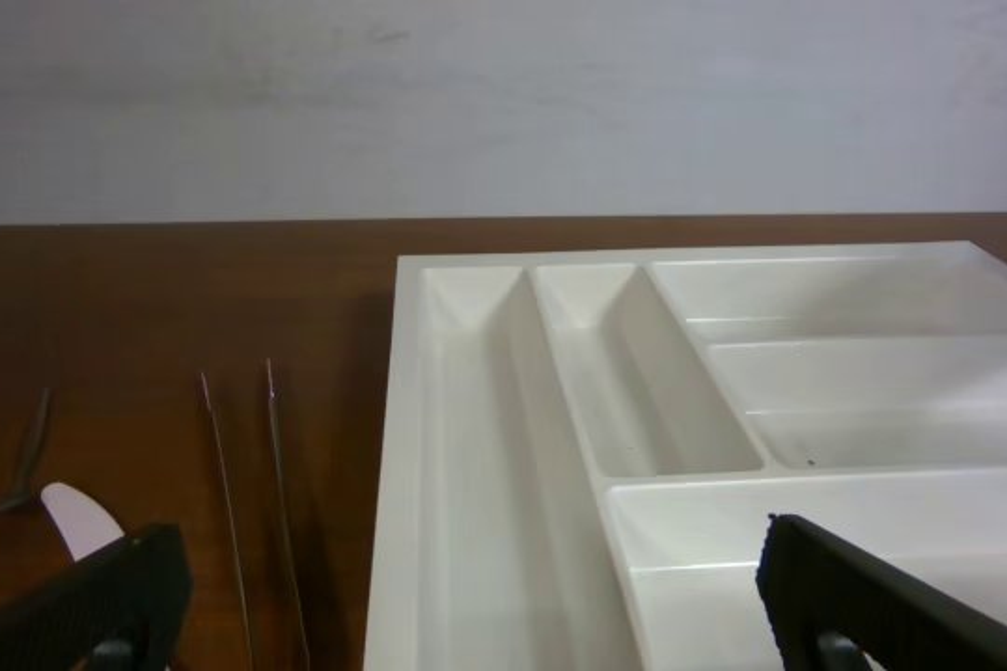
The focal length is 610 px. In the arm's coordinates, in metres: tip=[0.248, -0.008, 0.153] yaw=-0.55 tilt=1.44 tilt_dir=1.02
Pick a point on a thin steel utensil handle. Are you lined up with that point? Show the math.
Thin steel utensil handle: pixel (273, 401)
Going straight down, the gripper lands: below the image
Offset right in the image ≈ -0.126 m
Offset up in the image ≈ 0.229 m
Image right, in the arm's axes = (cos(yaw), sin(yaw)) = (cos(-0.55), sin(-0.55)) = (0.853, -0.523)
Image up, in the arm's axes = (-sin(yaw), cos(yaw)) = (0.523, 0.853)
Move = offset right * image right + offset up * image up = -0.126 * (0.853, -0.523) + 0.229 * (0.523, 0.853) = (0.012, 0.261) m
Goal = tip + move = (0.248, -0.008) + (0.012, 0.261) = (0.260, 0.253) m
Length of the move = sqrt(0.012^2 + 0.261^2) = 0.261 m
Lined up (within 0.02 m)? 0.261 >= 0.02, so no
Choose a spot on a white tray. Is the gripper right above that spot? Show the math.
White tray: pixel (649, 394)
Going straight down, the gripper lands: below the image
Offset right in the image ≈ 0.107 m
Offset up in the image ≈ 0.232 m
Image right, in the arm's axes = (cos(yaw), sin(yaw)) = (cos(-0.55), sin(-0.55)) = (0.853, -0.523)
Image up, in the arm's axes = (-sin(yaw), cos(yaw)) = (0.523, 0.853)
Move = offset right * image right + offset up * image up = 0.107 * (0.853, -0.523) + 0.232 * (0.523, 0.853) = (0.213, 0.142) m
Goal = tip + move = (0.248, -0.008) + (0.213, 0.142) = (0.461, 0.134) m
Length of the move = sqrt(0.213^2 + 0.142^2) = 0.256 m
Lined up (within 0.02 m)? 0.256 >= 0.02, so no
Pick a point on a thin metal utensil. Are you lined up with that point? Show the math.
Thin metal utensil: pixel (202, 371)
Going straight down, the gripper lands: below the image
Offset right in the image ≈ -0.181 m
Offset up in the image ≈ 0.257 m
Image right, in the arm's axes = (cos(yaw), sin(yaw)) = (cos(-0.55), sin(-0.55)) = (0.853, -0.523)
Image up, in the arm's axes = (-sin(yaw), cos(yaw)) = (0.523, 0.853)
Move = offset right * image right + offset up * image up = -0.181 * (0.853, -0.523) + 0.257 * (0.523, 0.853) = (-0.020, 0.314) m
Goal = tip + move = (0.248, -0.008) + (-0.020, 0.314) = (0.228, 0.306) m
Length of the move = sqrt((-0.020)^2 + 0.314^2) = 0.315 m
Lined up (within 0.02 m)? 0.315 >= 0.02, so no
